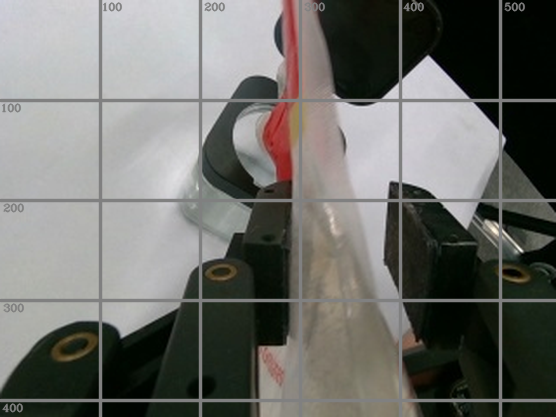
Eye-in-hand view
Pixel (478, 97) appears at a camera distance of 44.3 inches.
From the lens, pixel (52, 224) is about 9.0 inches away.
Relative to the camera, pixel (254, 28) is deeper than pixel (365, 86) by 4.8 inches.
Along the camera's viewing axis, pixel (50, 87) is 9.9 inches out.
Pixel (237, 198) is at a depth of 8.0 inches.
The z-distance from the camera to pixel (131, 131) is 10.4 inches.
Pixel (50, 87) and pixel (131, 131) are 2.1 inches apart.
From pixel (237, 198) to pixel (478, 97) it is 46.3 inches.
